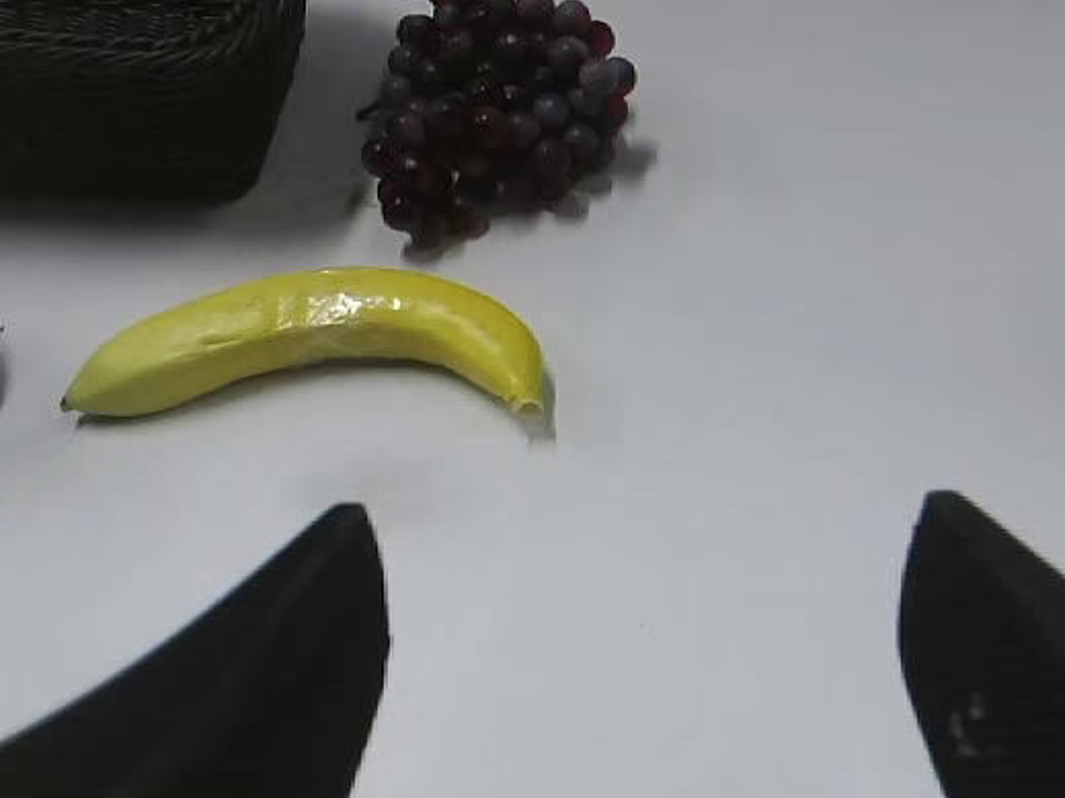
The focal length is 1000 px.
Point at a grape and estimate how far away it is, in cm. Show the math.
Position in the image: (495, 91)
Opposite edges: (406, 232), (568, 0)
Apparent size = √((568 − 406)² + (232 − 0)²) = 283 px
Real size ≈ 14.1 cm
Depth = focal length × real size / apparent size = 1000 × 14.1 / 283 = 49.8 cm
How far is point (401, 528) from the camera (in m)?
0.401
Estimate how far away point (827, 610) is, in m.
0.391
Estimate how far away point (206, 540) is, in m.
0.393
